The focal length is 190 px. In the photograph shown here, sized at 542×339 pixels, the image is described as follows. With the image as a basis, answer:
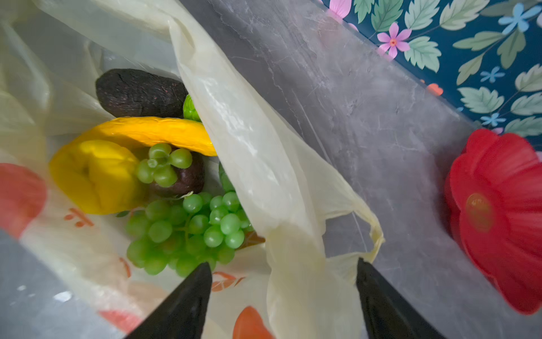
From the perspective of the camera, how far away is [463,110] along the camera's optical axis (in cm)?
40.5

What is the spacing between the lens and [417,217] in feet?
0.994

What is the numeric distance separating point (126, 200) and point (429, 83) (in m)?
0.538

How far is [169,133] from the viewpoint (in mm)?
187

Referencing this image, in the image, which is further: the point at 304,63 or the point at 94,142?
the point at 304,63

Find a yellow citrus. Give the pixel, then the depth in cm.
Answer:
[94, 176], 16.6 cm

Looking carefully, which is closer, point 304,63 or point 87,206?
point 87,206

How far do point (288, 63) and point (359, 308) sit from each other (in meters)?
0.308

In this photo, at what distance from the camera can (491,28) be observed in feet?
0.950

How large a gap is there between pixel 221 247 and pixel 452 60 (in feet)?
1.558

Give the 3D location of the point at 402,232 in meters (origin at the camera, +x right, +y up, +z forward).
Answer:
(0.181, -0.098, 0.291)

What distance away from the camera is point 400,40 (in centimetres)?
36.4

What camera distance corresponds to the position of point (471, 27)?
0.300m

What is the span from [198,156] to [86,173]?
0.092m

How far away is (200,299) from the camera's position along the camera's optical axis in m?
0.082

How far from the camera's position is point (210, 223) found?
0.630 feet

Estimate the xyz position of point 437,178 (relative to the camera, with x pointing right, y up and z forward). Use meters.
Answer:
(0.268, -0.024, 0.330)

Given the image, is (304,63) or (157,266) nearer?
(157,266)
